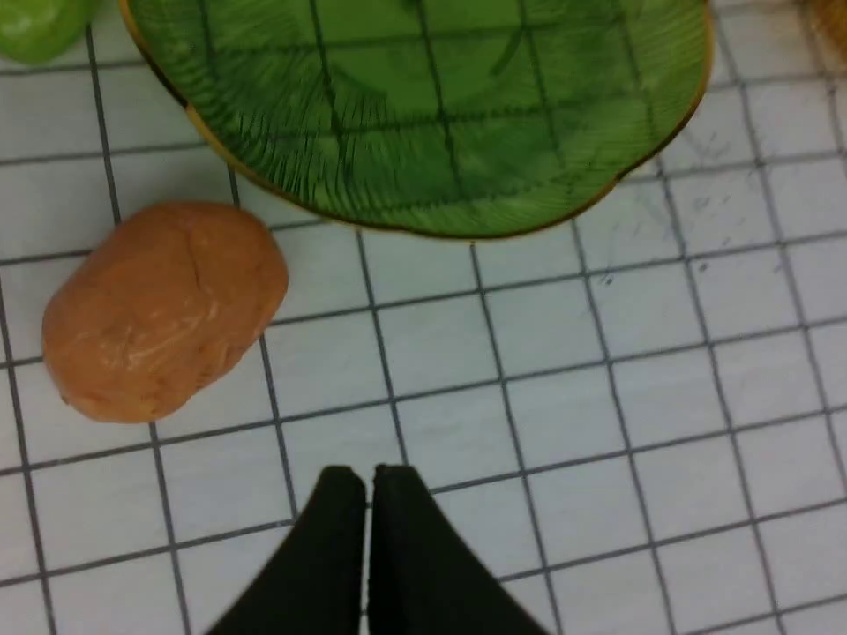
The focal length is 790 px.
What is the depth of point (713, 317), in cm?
35.3
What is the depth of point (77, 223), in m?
0.315
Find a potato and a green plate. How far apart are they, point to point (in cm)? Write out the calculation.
Potato: at (164, 305), depth ~ 25.4 cm
Green plate: at (435, 117), depth ~ 34.5 cm
Gap across the image ~ 12.7 cm
Depth gap = 34.5 - 25.4 = 9.1 cm
Straight-line distance = sqrt(gap across the image**2 + depth gap**2) = sqrt(12.7**2 + 9.1**2) = 15.6 cm
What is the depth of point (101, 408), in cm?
26.2
